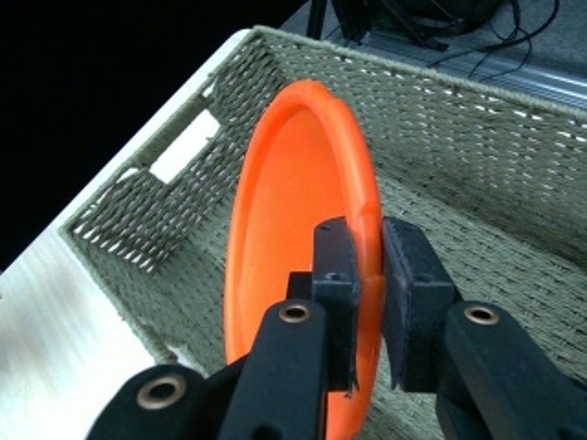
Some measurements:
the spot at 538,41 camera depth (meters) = 1.30
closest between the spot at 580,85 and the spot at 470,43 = spot at 580,85
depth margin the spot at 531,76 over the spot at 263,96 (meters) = 0.82
